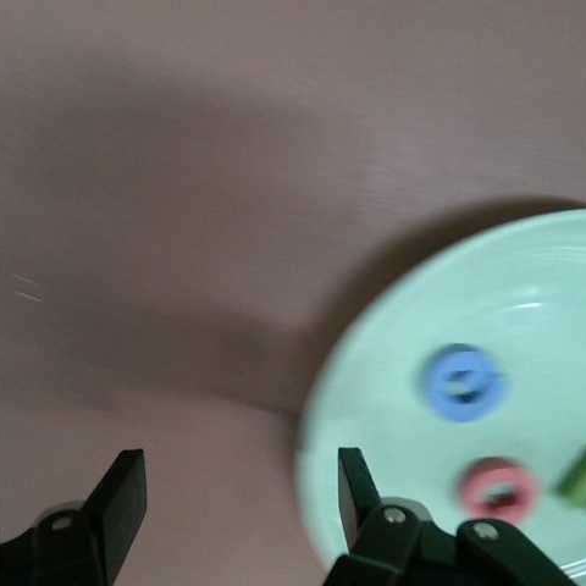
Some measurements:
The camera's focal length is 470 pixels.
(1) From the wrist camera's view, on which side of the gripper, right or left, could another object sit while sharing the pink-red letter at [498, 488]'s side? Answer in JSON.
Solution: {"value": "right"}
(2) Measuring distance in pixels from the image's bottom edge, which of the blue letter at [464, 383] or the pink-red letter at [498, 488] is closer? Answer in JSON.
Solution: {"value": "the pink-red letter"}
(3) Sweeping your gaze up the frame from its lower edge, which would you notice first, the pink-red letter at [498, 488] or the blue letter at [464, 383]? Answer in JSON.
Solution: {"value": "the pink-red letter"}
